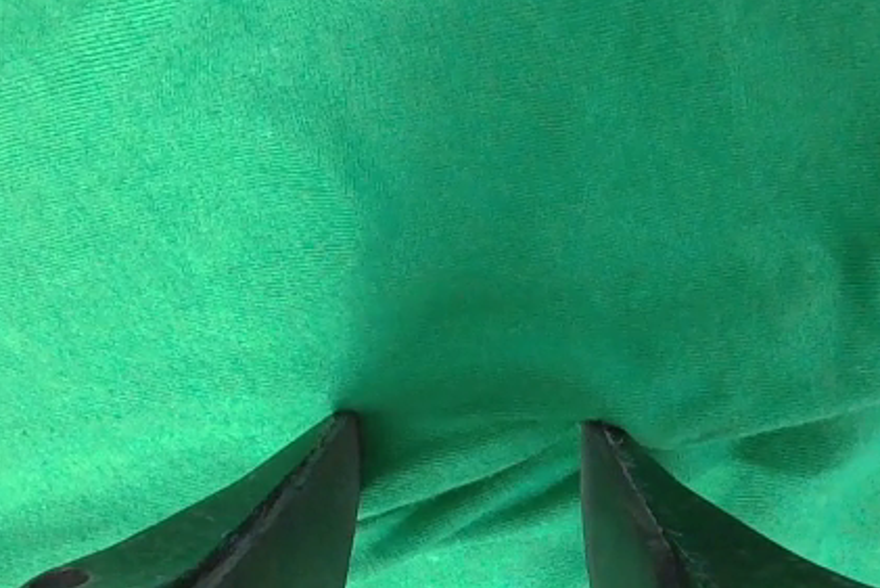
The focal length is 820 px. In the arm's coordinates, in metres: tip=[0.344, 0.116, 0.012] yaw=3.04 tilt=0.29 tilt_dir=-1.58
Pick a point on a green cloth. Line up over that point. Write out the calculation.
Green cloth: pixel (715, 143)
Spot straight below the gripper: (468, 430)
Offset right in the image ≈ 0.038 m
Offset up in the image ≈ 0.055 m
Image right, in the arm's axes = (cos(yaw), sin(yaw)) = (cos(3.04), sin(3.04)) = (-0.995, 0.101)
Image up, in the arm's axes = (-sin(yaw), cos(yaw)) = (-0.101, -0.995)
Move = offset right * image right + offset up * image up = 0.038 * (-0.995, 0.101) + 0.055 * (-0.101, -0.995) = (-0.043, -0.051) m
Target = tip + move = (0.344, 0.116) + (-0.043, -0.051) = (0.301, 0.065) m
Length of the move = sqrt((-0.043)^2 + (-0.051)^2) = 0.067 m
Lined up before the move (within 0.02 m)? 0.067 >= 0.02, so no
